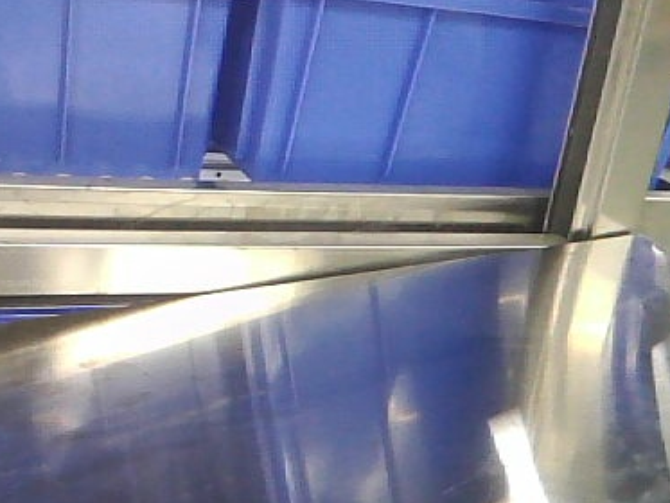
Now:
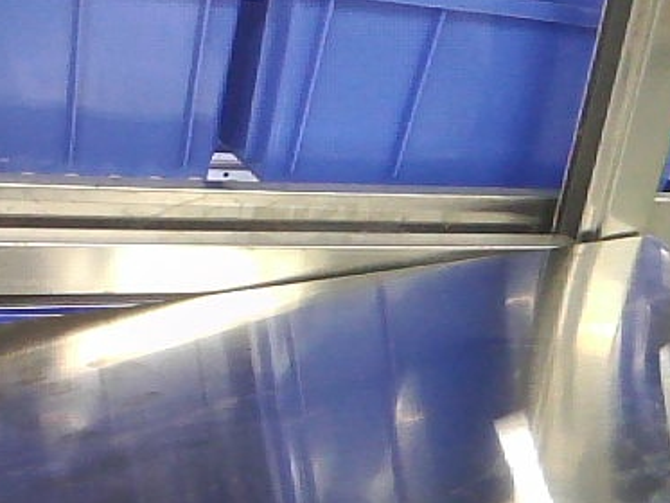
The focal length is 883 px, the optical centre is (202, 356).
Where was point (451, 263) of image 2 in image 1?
[443, 262]
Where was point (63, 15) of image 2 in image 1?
[53, 15]
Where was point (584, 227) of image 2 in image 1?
[575, 226]
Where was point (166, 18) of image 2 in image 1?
[156, 18]
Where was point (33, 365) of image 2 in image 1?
[24, 366]
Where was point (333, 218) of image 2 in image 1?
[325, 218]
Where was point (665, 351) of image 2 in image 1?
[657, 349]
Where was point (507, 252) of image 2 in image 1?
[498, 251]
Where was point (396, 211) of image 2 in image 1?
[388, 210]
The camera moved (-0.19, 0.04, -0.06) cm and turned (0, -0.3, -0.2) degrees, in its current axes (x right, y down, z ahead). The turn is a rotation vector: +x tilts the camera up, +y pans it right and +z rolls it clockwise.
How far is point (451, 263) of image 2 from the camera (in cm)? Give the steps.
Match in image 1: (443, 262)
Lens distortion: small
Corrected for the turn = (443, 262) rotated by (0, 0.3, 0.2) degrees = (448, 263)
Parallax in x = 448 − 451 = -3 px, too small to triangulate
Depth by eye ≈ 74.0 cm
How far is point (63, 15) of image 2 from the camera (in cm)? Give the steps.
Match in image 1: (53, 15)
Lens distortion: small
Corrected for the turn = (53, 15) rotated by (0, 0.3, 0.2) degrees = (59, 15)
Parallax in x = 59 − 63 = -4 px, too small to triangulate
Depth by eye ≈ 67.3 cm
